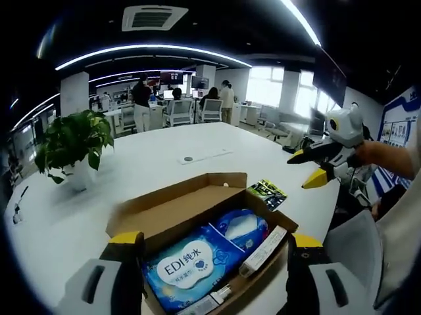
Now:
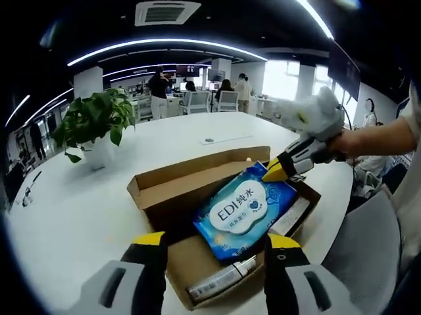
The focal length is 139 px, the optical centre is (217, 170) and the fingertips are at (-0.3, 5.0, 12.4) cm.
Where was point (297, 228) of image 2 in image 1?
[272, 259]
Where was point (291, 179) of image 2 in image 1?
[268, 209]
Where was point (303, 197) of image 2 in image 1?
[280, 226]
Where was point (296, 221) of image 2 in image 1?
[271, 253]
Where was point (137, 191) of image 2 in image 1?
[116, 225]
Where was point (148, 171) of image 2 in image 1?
[127, 200]
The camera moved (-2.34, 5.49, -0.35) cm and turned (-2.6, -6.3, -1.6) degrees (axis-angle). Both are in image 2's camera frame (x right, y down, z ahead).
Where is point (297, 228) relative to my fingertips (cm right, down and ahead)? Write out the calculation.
In image 1: (272, 259)
Lens distortion: too large to triangulate
Depth ≈ 19.4 cm
Right of the camera ≈ 13.7 cm
Down from the camera ≈ 9.9 cm
From the fingertips = (right, down, depth) - fingertips = (13.7, 9.9, 19.4) - (-0.3, 5.0, 12.4) = (14.0, 4.9, 7.0) cm
Would closing now pinch that exact spot? no
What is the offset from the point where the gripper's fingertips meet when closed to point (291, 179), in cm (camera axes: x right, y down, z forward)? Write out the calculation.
In image 1: (268, 209)
Lens distortion: too large to triangulate
Depth ≈ 27.0 cm
Right of the camera ≈ 16.2 cm
Down from the camera ≈ 1.9 cm
From the fingertips = (right, down, depth) - fingertips = (16.2, 1.9, 27.0) - (-0.3, 5.0, 12.4) = (16.5, -3.1, 14.6) cm
Would closing now pinch that exact spot? no
